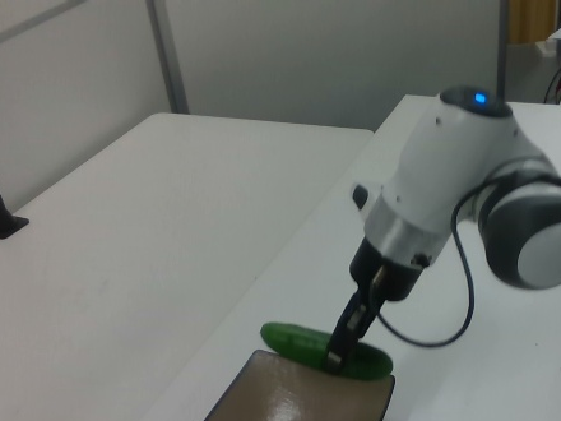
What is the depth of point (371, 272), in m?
0.830
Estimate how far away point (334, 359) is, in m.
0.899
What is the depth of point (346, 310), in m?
0.877
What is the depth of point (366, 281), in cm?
83.7
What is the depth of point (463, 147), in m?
0.734
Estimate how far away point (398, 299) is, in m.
0.850
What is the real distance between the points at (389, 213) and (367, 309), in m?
0.116
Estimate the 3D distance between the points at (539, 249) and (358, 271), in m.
0.211
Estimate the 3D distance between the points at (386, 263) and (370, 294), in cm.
3.8
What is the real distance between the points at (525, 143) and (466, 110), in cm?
8.3
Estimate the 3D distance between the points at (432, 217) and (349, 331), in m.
0.153
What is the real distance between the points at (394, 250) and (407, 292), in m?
0.069
